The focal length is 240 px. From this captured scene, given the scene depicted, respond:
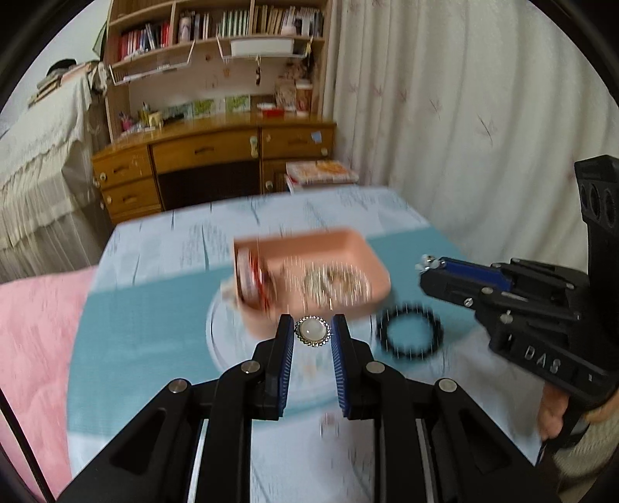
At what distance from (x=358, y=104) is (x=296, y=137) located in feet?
1.04

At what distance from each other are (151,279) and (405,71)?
866mm

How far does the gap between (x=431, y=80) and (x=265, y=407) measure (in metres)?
0.74

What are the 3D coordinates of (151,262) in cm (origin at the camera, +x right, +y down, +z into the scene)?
(-25.8, 0.0, 33.0)

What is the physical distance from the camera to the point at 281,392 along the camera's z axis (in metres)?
0.07

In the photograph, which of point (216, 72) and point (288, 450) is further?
point (216, 72)

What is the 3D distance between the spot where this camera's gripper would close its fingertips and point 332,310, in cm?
11.4

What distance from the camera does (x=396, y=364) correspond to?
0.24m

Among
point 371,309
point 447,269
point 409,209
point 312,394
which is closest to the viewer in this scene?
point 447,269

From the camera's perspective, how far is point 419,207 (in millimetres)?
651

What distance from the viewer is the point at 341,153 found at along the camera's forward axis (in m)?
1.04

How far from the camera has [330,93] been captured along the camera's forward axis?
97.5 cm

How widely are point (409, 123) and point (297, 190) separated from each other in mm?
469

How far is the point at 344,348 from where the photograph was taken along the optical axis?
0.289 feet

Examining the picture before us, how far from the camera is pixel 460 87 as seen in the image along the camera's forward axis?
1.076 ft

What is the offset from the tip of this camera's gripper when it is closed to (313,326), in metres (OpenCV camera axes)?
(0.003, 0.002, 0.004)

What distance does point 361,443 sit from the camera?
0.569ft

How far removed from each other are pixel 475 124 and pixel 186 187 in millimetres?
1320

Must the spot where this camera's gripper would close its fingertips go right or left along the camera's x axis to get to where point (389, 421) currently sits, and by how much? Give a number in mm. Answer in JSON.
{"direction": "right", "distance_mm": 22}

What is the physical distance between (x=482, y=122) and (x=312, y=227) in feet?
1.41

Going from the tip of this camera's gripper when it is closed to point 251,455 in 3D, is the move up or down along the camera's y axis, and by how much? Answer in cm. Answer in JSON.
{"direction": "down", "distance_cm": 14.1}

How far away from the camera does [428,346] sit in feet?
0.80

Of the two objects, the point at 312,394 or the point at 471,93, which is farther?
the point at 471,93

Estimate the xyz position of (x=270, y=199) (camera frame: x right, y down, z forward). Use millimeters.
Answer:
(-80, -133, 487)

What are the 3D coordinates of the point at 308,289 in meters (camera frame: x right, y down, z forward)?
(0.000, 0.035, 0.304)

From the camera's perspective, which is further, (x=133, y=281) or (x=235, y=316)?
(x=133, y=281)

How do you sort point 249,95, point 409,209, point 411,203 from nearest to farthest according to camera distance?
point 409,209 → point 411,203 → point 249,95
